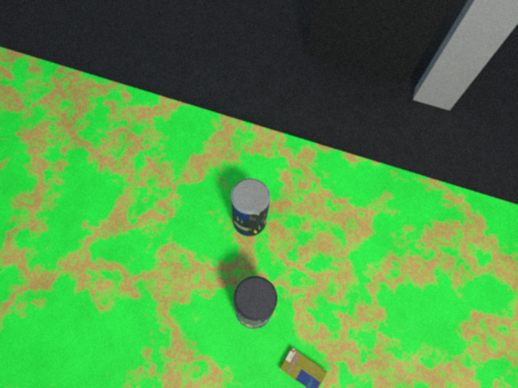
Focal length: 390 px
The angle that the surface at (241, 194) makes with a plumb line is 90°.
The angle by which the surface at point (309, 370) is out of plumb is 90°.
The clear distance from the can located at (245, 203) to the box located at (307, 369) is 8.2 inches.
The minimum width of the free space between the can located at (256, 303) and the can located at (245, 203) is 4.0 inches.
